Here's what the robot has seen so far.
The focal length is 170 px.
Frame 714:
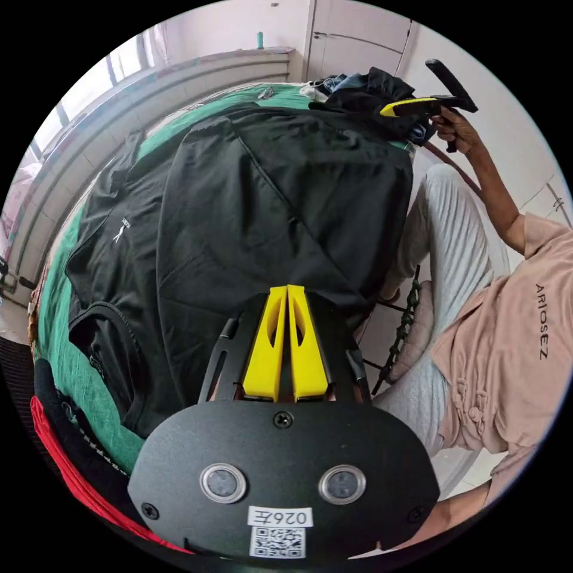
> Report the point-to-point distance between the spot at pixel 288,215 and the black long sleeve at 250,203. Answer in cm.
6 centimetres
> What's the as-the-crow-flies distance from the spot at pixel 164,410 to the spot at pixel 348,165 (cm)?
51 centimetres
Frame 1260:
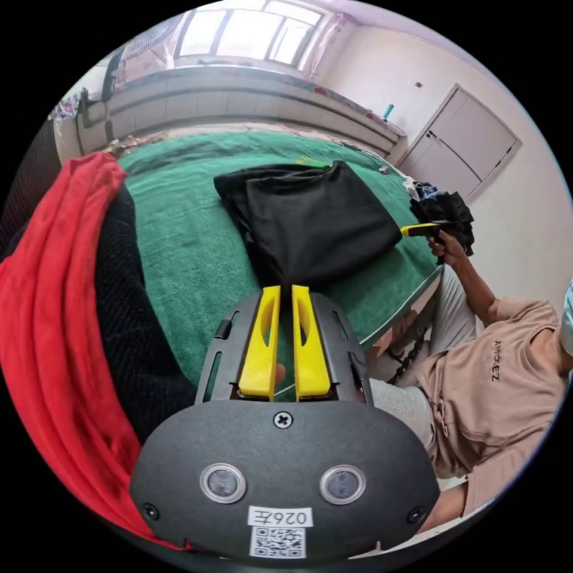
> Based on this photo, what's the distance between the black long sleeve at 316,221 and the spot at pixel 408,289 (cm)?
29 centimetres
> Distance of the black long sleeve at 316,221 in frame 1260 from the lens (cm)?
29 centimetres
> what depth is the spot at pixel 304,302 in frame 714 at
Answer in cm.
11 centimetres
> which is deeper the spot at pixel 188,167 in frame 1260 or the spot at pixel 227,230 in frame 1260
the spot at pixel 188,167 in frame 1260
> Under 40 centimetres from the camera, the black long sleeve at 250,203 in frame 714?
yes
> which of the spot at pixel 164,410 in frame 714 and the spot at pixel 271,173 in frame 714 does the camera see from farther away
the spot at pixel 271,173 in frame 714
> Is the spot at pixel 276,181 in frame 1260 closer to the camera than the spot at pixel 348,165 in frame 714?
no
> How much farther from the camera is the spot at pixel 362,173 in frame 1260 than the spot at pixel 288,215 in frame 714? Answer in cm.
36 centimetres
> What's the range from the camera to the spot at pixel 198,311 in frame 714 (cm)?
18 centimetres
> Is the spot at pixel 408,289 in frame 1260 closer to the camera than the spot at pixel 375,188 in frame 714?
no
